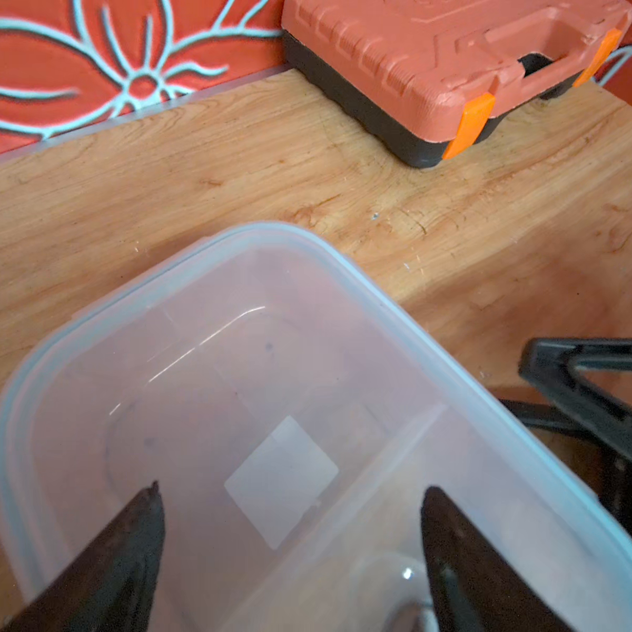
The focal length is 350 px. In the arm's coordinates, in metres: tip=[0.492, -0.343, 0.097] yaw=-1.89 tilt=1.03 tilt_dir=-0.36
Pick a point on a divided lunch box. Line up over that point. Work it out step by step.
Divided lunch box: pixel (248, 380)
Where the gripper would land: (276, 521)
Gap right in the image ≈ -0.016 m
Gap up in the image ≈ 0.061 m
Image right, in the arm's axes = (cos(yaw), sin(yaw)) = (cos(-1.89), sin(-1.89)) = (-0.314, -0.949)
Image up, in the arm's axes = (-sin(yaw), cos(yaw)) = (0.949, -0.314)
Move = gap right · image right + gap up · image up = -0.016 · (-0.314, -0.949) + 0.061 · (0.949, -0.314) = (0.063, -0.004) m
Goal = tip + move = (0.492, -0.343) + (0.063, -0.004) = (0.555, -0.347) m
Distance to move = √(0.063² + (-0.004)²) = 0.063 m
Lined up to begin with (within 0.02 m)? 0.063 ≥ 0.02, so no
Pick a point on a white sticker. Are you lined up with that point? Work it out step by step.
White sticker: pixel (276, 483)
Where the gripper would land: (276, 521)
Gap right in the image ≈ 0.000 m
Gap up in the image ≈ 0.014 m
Image right, in the arm's axes = (cos(yaw), sin(yaw)) = (cos(-1.89), sin(-1.89)) = (-0.314, -0.949)
Image up, in the arm's axes = (-sin(yaw), cos(yaw)) = (0.949, -0.314)
Move = gap right · image right + gap up · image up = 0.000 · (-0.314, -0.949) + 0.014 · (0.949, -0.314) = (0.013, -0.004) m
Goal = tip + move = (0.492, -0.343) + (0.013, -0.004) = (0.505, -0.347) m
Distance to move = √(0.013² + (-0.004)²) = 0.014 m
Lined up (within 0.02 m)? 0.014 < 0.02, so yes
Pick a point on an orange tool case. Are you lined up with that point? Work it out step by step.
Orange tool case: pixel (427, 69)
Where the gripper would land: (276, 521)
Gap right in the image ≈ 0.098 m
Gap up in the image ≈ 0.249 m
Image right, in the arm's axes = (cos(yaw), sin(yaw)) = (cos(-1.89), sin(-1.89)) = (-0.314, -0.949)
Image up, in the arm's axes = (-sin(yaw), cos(yaw)) = (0.949, -0.314)
Move = gap right · image right + gap up · image up = 0.098 · (-0.314, -0.949) + 0.249 · (0.949, -0.314) = (0.206, -0.171) m
Goal = tip + move = (0.492, -0.343) + (0.206, -0.171) = (0.698, -0.514) m
Distance to move = √(0.206² + (-0.171)²) = 0.268 m
Lined up (within 0.02 m)? 0.268 ≥ 0.02, so no
